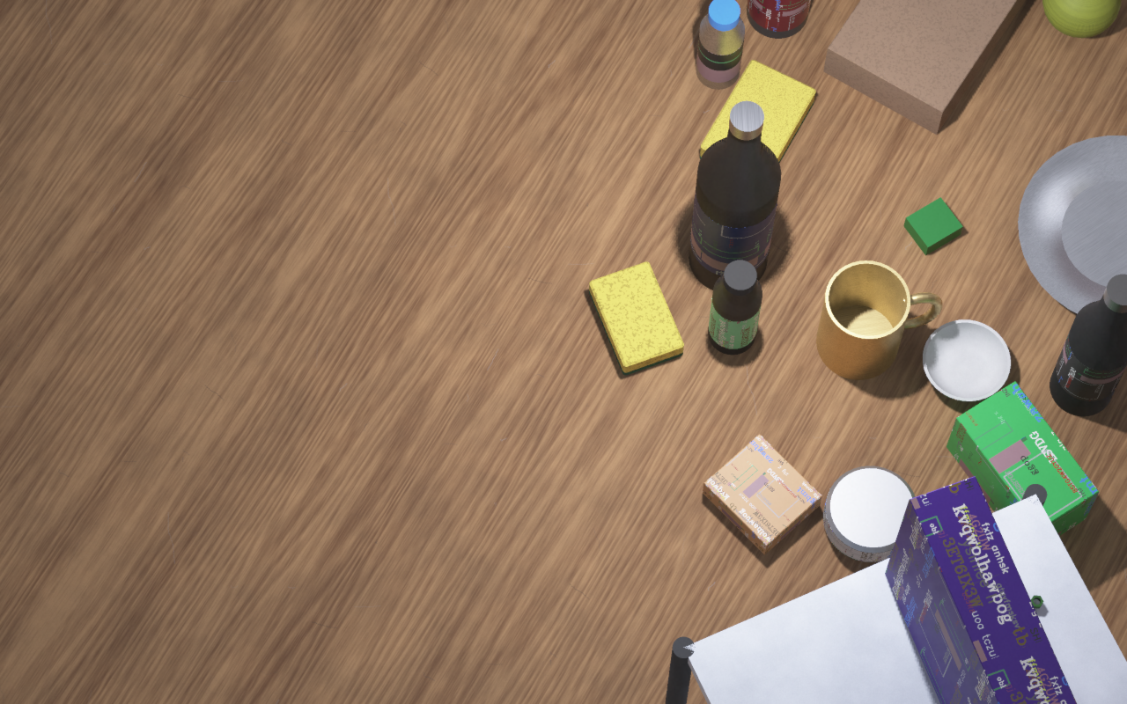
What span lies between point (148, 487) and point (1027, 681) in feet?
3.02

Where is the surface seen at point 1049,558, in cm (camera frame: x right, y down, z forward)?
(40.5, 17.2, 254.0)

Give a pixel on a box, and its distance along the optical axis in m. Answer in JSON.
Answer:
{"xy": [1020, 458], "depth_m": 2.777}

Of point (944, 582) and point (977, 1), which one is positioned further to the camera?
point (977, 1)

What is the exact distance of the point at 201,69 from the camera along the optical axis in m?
3.01

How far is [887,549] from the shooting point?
279.1 cm

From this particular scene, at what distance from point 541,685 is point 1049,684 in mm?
609

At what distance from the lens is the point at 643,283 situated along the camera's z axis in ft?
9.51

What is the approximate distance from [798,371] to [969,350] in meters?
0.17

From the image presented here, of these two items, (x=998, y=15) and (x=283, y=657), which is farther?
(x=998, y=15)

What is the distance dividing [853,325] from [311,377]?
1.698 feet

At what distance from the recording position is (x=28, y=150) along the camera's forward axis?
9.763 feet

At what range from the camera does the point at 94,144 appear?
2.98 m

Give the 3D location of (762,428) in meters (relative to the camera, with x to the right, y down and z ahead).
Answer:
(0.188, 0.072, 2.869)

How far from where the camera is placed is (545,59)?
3.02 meters

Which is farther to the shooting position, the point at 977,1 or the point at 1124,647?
the point at 977,1

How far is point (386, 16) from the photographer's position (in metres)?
3.03

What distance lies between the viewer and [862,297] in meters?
2.89
